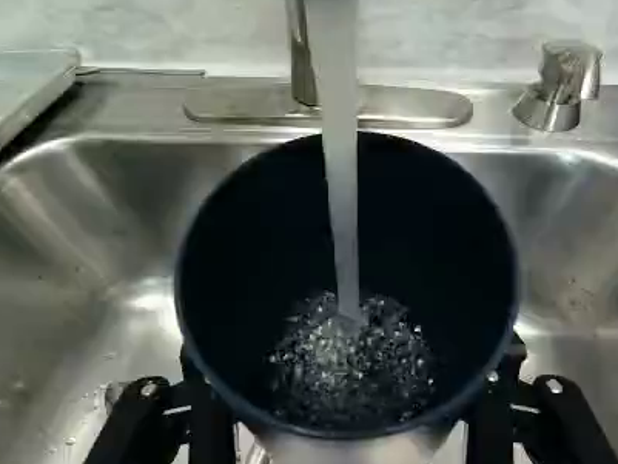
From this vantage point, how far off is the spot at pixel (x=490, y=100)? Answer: 31.7 centimetres.
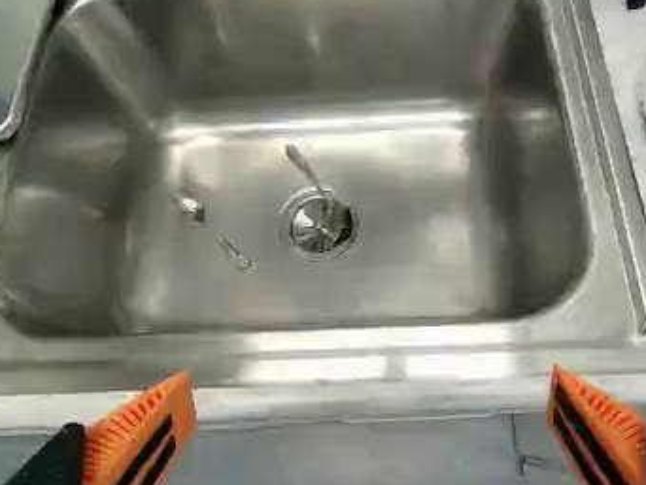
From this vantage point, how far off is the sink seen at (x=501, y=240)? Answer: 55.6 centimetres.
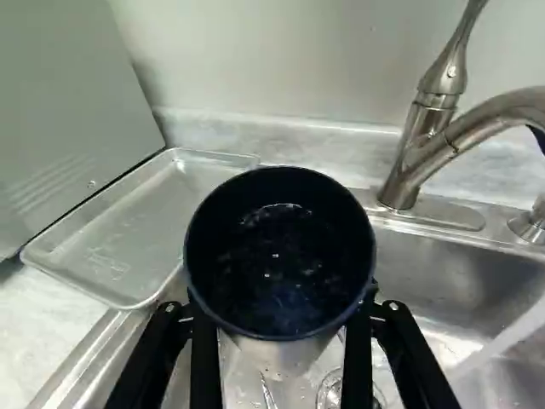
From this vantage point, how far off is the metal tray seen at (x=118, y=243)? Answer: 30.7 centimetres.
